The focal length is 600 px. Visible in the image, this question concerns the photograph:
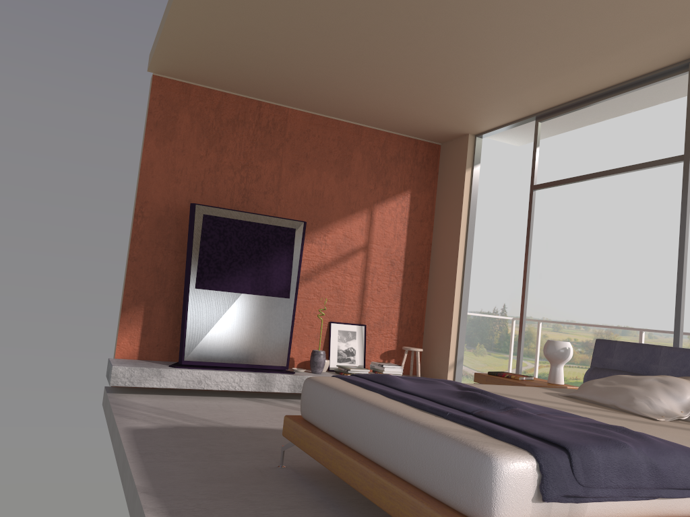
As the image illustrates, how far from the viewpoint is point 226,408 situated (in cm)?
530

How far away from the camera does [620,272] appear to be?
22.1 meters

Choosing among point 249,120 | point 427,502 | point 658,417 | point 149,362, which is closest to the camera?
point 427,502

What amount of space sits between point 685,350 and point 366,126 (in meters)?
4.32

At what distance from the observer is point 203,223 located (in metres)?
5.82

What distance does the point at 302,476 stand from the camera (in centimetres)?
344

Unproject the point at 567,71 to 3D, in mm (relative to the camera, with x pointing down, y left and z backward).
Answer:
(-1576, -1870, -5018)

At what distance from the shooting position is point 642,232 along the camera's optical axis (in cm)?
2201

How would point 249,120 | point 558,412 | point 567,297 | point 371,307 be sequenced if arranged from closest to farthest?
1. point 558,412
2. point 249,120
3. point 371,307
4. point 567,297

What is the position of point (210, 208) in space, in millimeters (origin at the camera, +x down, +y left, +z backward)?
(-494, 1322, -5876)

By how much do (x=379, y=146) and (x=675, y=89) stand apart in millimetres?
3142

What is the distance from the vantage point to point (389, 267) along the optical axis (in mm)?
7128

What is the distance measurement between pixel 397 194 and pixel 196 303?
281cm

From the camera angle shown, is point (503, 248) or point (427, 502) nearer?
point (427, 502)

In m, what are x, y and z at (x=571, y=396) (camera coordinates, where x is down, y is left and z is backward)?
(0.88, -1.44, -3.82)

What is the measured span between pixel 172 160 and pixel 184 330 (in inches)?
69.3

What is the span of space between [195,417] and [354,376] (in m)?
1.77

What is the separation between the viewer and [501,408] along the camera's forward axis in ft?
8.90

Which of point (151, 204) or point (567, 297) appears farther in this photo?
point (567, 297)

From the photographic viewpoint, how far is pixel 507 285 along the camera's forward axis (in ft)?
75.6

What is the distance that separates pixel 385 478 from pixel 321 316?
4.30 meters

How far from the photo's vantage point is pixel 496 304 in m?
23.1

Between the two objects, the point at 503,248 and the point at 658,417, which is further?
the point at 503,248
